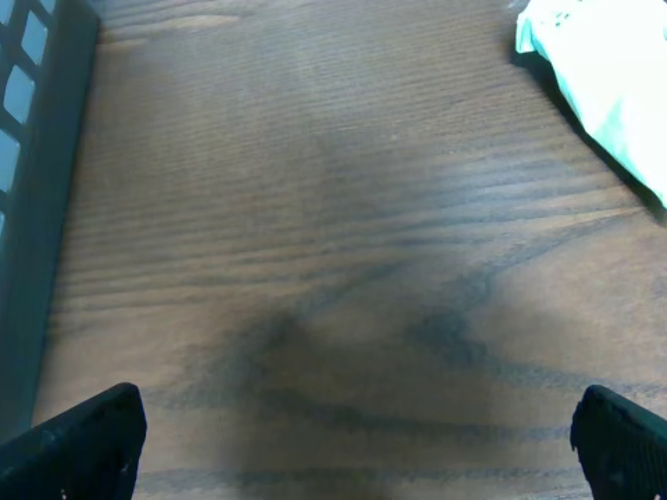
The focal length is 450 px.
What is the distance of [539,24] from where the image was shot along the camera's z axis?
206 millimetres

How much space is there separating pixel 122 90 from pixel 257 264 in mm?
150

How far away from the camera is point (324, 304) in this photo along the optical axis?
198mm

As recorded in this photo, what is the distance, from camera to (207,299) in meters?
0.210

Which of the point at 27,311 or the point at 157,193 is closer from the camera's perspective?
the point at 27,311

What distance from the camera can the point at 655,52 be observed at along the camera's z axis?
0.605 ft

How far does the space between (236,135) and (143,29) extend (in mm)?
116

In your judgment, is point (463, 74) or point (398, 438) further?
point (463, 74)

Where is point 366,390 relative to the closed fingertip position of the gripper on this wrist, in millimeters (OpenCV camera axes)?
(10, 23, 86)

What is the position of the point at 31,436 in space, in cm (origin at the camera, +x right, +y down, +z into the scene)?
(-4.8, 3.0, 7.3)

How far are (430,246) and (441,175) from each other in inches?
1.45

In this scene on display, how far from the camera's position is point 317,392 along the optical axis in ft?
0.606

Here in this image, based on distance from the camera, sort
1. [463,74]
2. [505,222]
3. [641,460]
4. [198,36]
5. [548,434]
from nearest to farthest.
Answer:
[641,460] < [548,434] < [505,222] < [463,74] < [198,36]

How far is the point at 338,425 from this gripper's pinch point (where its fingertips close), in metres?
0.090

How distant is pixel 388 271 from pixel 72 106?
0.200m

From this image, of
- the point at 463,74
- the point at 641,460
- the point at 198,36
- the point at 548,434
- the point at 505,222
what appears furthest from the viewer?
the point at 198,36

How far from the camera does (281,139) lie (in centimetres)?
23.8

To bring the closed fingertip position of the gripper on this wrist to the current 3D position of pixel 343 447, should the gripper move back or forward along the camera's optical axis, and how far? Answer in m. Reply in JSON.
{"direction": "forward", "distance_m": 0.079}

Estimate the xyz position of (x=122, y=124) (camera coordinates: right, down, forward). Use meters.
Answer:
(-0.120, -0.072, 0.263)

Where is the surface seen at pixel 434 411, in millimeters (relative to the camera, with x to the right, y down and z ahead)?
(39, 63, 173)

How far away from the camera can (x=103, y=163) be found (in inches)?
10.02

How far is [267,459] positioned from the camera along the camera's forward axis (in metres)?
0.179

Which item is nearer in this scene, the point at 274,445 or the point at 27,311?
the point at 274,445

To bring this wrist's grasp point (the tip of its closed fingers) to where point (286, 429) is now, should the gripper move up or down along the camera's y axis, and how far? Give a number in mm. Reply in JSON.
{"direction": "down", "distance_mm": 38}

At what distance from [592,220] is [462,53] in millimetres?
113

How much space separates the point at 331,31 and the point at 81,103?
15.1 cm

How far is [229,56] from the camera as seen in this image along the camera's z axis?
269mm
